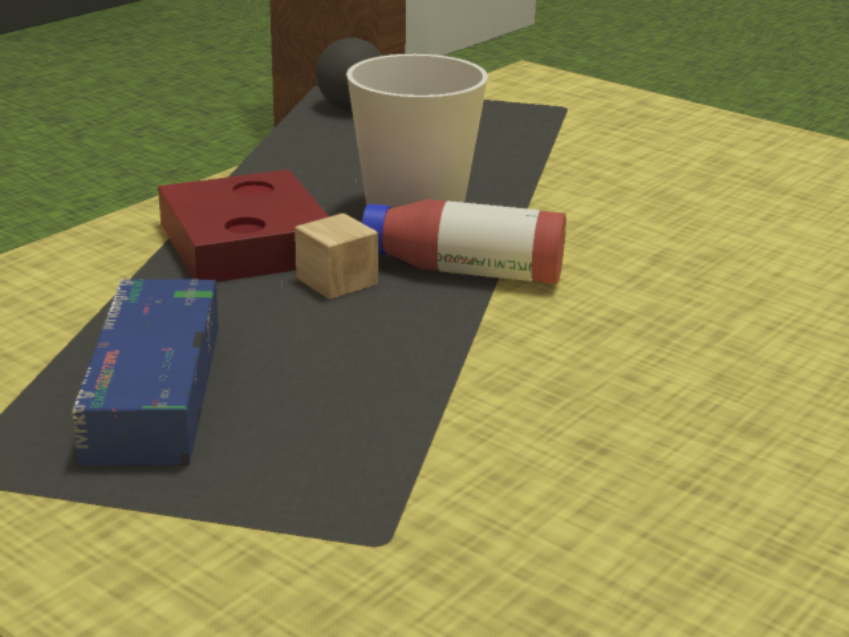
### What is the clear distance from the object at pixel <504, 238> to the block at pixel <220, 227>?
1.6 cm

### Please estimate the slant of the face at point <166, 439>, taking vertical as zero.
0°

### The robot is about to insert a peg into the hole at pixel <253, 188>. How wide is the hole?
2.7 cm

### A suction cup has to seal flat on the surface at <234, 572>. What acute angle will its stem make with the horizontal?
90°

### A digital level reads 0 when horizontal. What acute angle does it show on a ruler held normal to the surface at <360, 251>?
0°

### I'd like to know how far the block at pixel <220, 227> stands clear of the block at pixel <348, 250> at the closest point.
0.3 cm

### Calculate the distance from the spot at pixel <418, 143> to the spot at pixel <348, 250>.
9.8 cm

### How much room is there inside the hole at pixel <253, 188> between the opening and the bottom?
0.3 cm

